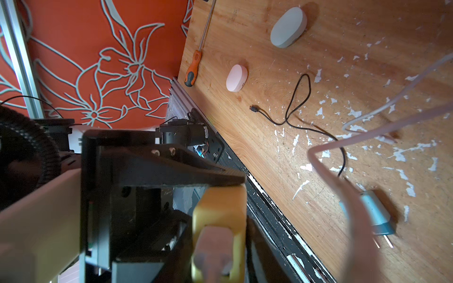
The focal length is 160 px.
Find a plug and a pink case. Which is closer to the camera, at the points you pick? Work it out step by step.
Plug: pixel (215, 252), depth ≈ 6.4 cm
Pink case: pixel (236, 78), depth ≈ 36.6 cm
Comparison: 6.4 < 36.6
Closer to the camera: plug
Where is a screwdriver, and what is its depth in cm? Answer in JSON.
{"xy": [196, 64], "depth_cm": 51.3}
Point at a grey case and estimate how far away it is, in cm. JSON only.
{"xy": [288, 26], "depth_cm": 26.9}
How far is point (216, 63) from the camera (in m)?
0.459
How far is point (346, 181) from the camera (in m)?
0.234
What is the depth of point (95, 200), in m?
0.096
